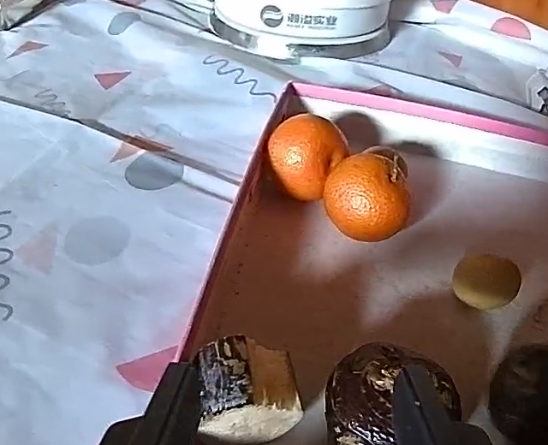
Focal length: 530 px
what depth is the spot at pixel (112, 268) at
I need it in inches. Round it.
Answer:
approximately 8 inches
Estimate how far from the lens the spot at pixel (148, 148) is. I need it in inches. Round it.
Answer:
approximately 11 inches
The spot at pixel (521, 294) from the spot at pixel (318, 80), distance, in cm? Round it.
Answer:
approximately 20 centimeters
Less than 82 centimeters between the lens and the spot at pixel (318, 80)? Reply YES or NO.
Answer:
YES
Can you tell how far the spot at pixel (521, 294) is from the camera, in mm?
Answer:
approximately 218 millimeters
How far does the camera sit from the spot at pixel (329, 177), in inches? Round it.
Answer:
approximately 9 inches
